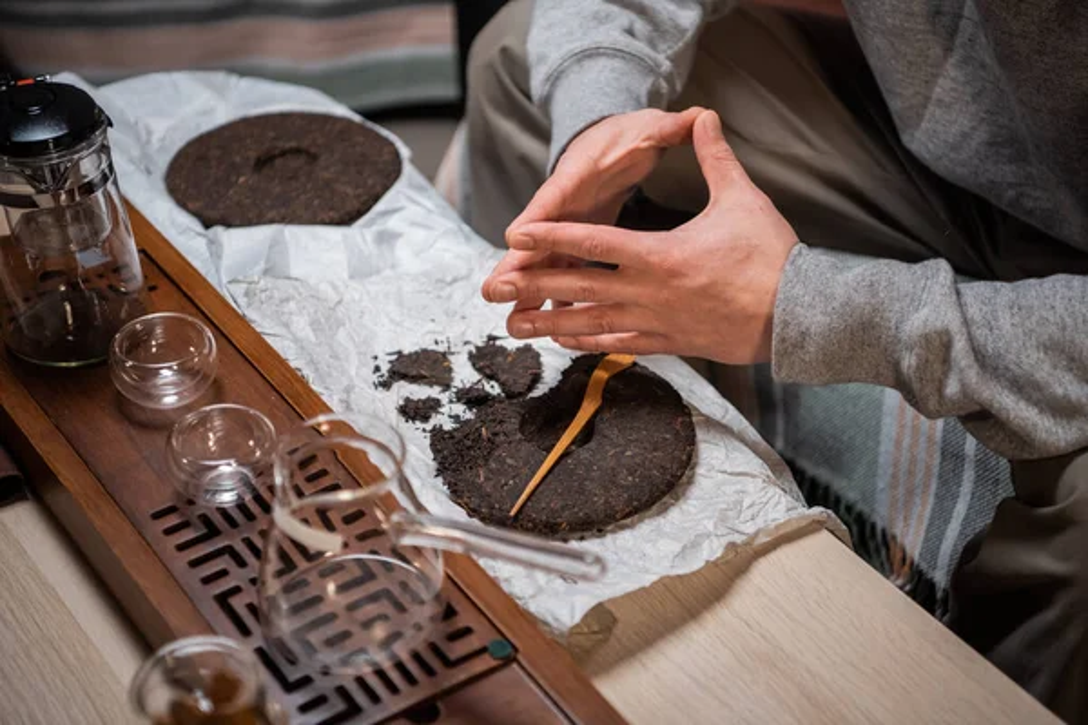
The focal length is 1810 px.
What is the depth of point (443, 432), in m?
1.21
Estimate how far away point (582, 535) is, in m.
1.15
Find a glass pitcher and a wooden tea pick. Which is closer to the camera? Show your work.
Glass pitcher: pixel (367, 550), depth ≈ 104.0 cm
Wooden tea pick: pixel (579, 419), depth ≈ 121.1 cm
Comparison: 104.0 < 121.1
Closer: glass pitcher
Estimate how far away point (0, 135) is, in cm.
112.2
